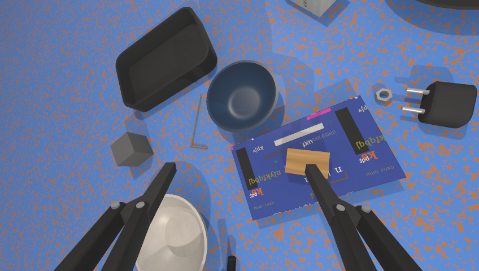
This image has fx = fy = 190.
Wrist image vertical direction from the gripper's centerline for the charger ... up
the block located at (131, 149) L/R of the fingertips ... left
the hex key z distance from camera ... 0.27 m
